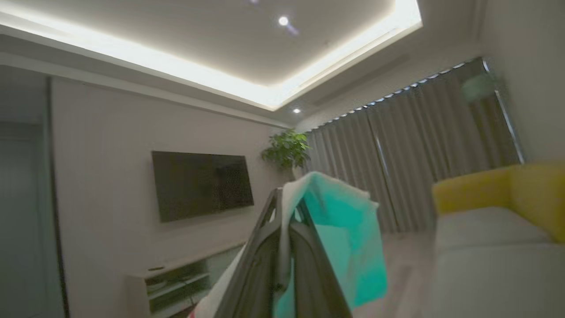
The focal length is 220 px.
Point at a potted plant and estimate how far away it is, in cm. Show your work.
Pixel: (285, 153)
Edges: (269, 139), (307, 159)
Apparent size = sqrt((307 - 269)^2 + (159 - 139)^2) = 43 px
Real size: about 68.8 cm
Distance from the camera = focal length * real size / apparent size = 220 * 68.8 / 43 = 352.0 cm
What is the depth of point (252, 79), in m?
3.037
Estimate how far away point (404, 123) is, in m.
3.211
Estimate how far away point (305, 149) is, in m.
3.515
